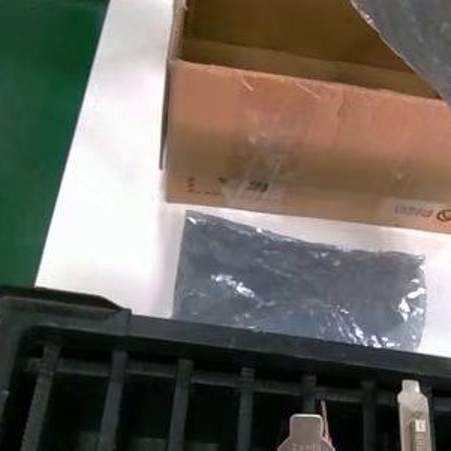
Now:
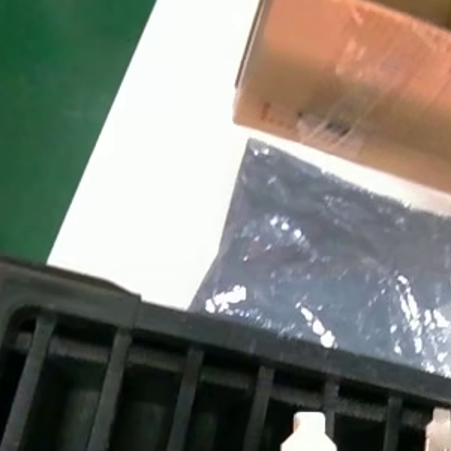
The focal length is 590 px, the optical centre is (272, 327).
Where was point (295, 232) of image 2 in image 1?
[240, 285]
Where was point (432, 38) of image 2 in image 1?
[314, 90]
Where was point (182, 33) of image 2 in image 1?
[106, 137]
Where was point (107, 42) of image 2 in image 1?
[45, 172]
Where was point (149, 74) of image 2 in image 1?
[82, 175]
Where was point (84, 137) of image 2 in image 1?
[38, 260]
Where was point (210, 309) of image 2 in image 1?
hidden
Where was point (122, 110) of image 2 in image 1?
[63, 210]
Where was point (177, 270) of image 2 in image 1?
hidden
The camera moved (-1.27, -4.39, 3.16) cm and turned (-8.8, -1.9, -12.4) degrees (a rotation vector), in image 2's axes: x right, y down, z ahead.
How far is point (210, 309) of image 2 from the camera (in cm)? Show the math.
Match in image 1: hidden, so can't triangulate
Estimated depth: about 44.4 cm
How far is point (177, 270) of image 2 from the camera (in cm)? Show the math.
Match in image 1: hidden, so can't triangulate
Estimated depth: about 46.3 cm
